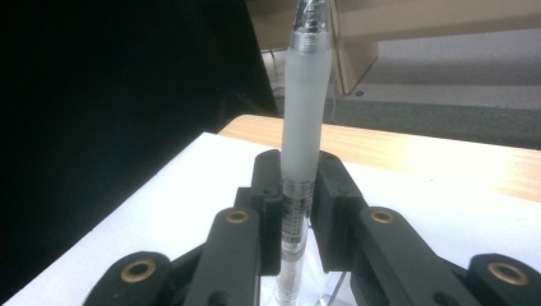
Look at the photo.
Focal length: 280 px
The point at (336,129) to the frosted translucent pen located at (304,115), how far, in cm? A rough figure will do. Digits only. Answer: 40
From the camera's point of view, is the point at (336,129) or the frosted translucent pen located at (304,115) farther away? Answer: point at (336,129)
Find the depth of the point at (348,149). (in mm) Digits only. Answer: 407
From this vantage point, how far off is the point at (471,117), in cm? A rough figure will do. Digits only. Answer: 131
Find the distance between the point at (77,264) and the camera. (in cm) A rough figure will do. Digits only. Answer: 36
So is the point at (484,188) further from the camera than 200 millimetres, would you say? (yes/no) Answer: yes
